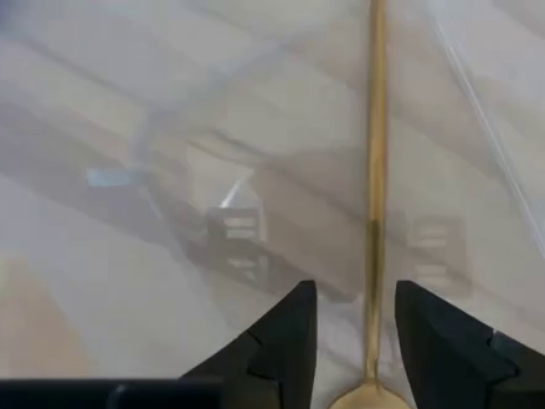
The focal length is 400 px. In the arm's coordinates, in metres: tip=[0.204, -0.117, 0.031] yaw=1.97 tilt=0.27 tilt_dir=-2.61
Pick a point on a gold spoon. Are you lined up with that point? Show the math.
Gold spoon: at (371, 224)
Where the gripper would land: (356, 264)
Error right in the image ≈ 0.005 m
Error up in the image ≈ 0.015 m
Image right, in the arm's axes = (cos(yaw), sin(yaw)) = (cos(1.97), sin(1.97)) = (-0.389, 0.921)
Image up, in the arm's axes = (-sin(yaw), cos(yaw)) = (-0.921, -0.389)
Move = error right · image right + error up · image up = 0.005 · (-0.389, 0.921) + 0.015 · (-0.921, -0.389) = (-0.016, -0.001) m
New position = tip + move = (0.204, -0.117) + (-0.016, -0.001) = (0.188, -0.118) m
Length of the move = √((-0.016)² + (-0.001)²) = 0.016 m
Lined up (within 0.02 m)? 0.016 < 0.02, so yes
